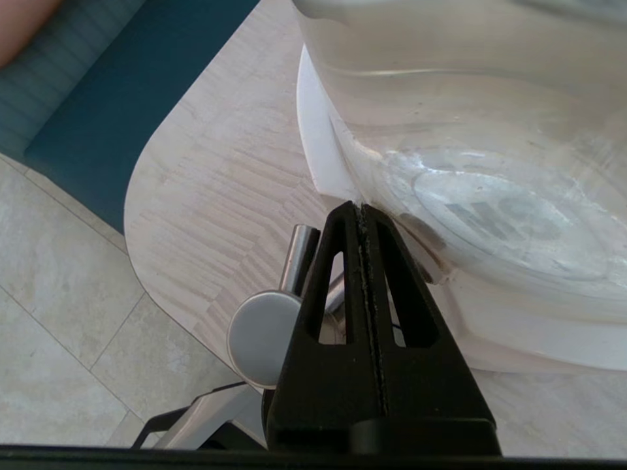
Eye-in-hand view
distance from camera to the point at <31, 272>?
139.8 cm
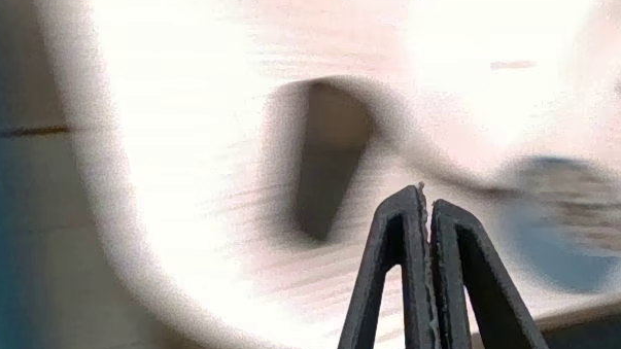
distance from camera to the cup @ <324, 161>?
49.7 cm
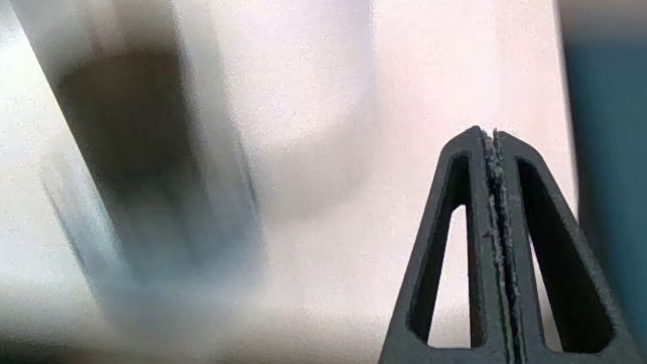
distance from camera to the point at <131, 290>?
46.1 cm
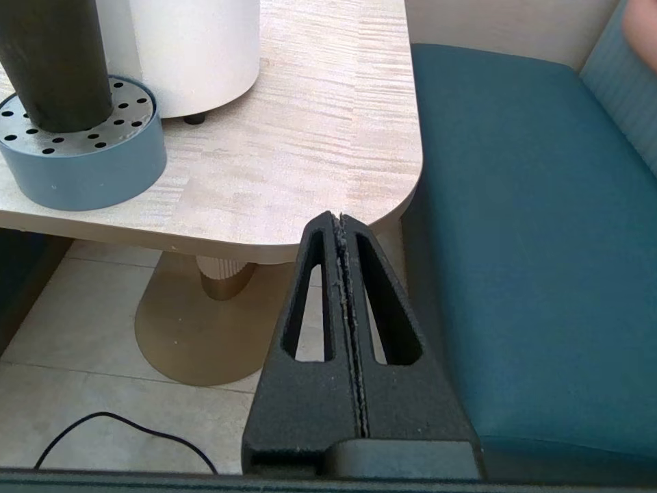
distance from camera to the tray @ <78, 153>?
29.3 cm
